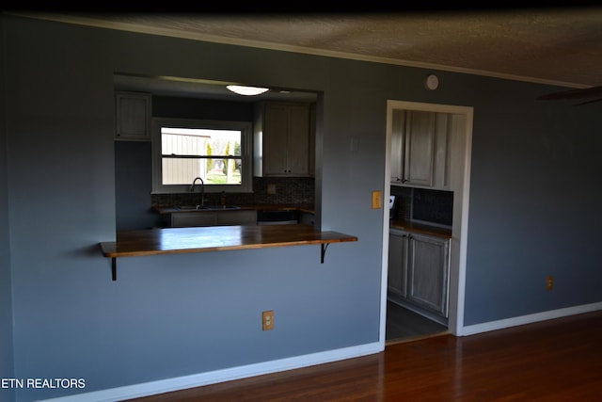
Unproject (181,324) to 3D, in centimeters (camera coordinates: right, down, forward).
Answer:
(-75, 77, 297)

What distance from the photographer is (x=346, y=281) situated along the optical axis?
138 inches

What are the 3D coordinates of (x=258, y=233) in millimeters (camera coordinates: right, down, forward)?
(-295, 221, 3289)

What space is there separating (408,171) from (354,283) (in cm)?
174

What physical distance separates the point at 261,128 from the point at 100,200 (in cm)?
326

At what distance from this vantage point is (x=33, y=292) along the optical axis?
2.61 metres

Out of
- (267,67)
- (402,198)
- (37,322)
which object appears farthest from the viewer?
(402,198)

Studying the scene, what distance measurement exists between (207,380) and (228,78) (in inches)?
75.9

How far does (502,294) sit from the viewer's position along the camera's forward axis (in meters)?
4.20

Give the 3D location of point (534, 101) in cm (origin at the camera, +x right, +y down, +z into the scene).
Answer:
(205, -88, 419)

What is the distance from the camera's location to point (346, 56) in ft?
11.0

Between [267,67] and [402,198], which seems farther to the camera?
[402,198]

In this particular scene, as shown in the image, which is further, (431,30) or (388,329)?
(388,329)

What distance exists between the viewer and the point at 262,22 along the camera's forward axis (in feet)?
8.46

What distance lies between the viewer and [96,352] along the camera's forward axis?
2.76 m

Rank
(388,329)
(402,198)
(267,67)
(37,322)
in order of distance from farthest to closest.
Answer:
1. (402,198)
2. (388,329)
3. (267,67)
4. (37,322)

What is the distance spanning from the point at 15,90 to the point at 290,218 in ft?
11.8

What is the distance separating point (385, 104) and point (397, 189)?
6.46 ft

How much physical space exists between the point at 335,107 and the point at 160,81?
81.5 inches

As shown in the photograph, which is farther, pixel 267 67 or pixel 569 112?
pixel 569 112

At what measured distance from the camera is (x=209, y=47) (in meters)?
2.94

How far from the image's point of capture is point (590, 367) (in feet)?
11.3

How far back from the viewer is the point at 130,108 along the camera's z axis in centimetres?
528
